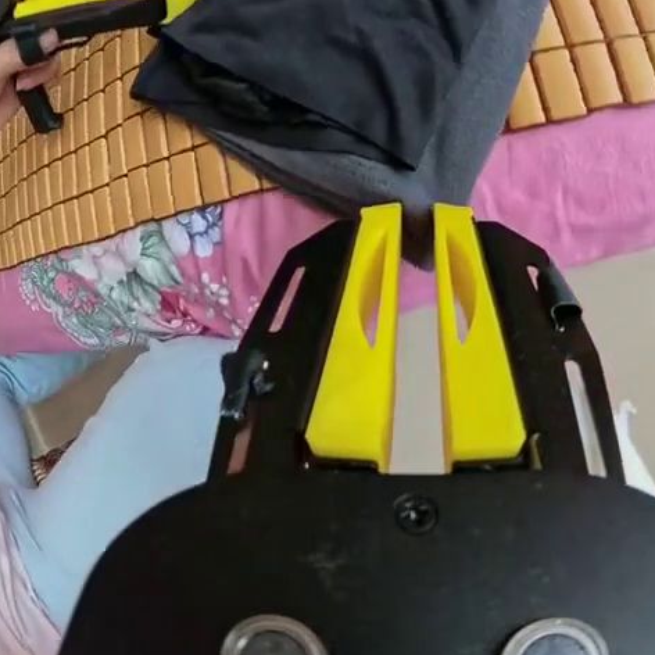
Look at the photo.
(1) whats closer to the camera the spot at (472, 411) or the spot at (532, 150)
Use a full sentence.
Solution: Checking the spot at (472, 411) against the spot at (532, 150), the one with less depth is the spot at (472, 411).
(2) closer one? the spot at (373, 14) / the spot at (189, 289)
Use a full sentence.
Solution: Of the spot at (373, 14) and the spot at (189, 289), the lower depth value goes to the spot at (373, 14).
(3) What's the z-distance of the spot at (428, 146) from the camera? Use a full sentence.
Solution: The range from the camera to the spot at (428, 146) is 16.0 cm.
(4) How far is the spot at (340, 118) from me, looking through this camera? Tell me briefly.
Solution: The spot at (340, 118) is at a depth of 16.7 cm.
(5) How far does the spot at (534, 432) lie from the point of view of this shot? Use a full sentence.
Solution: From the lens, the spot at (534, 432) is about 6.1 cm away.
